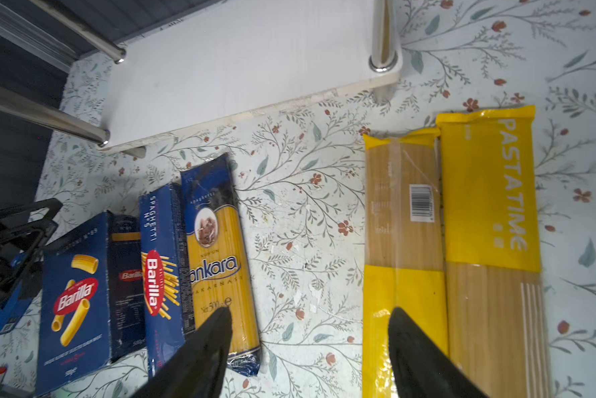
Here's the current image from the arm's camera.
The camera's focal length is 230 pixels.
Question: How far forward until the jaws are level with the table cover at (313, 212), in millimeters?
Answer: 201 millimeters

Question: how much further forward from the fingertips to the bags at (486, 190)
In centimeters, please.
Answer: 13.6 centimeters

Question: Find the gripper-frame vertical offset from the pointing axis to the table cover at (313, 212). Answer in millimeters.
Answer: 74 millimeters down

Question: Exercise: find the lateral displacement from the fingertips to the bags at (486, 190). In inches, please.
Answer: 7.0 inches right

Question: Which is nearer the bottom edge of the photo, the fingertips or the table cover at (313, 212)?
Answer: the fingertips

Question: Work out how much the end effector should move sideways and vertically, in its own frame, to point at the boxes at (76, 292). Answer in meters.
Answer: 0.328 meters left and 0.175 meters down

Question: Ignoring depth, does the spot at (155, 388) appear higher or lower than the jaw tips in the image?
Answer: lower

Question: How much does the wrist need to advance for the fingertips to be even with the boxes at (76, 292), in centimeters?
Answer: 16.6 centimeters

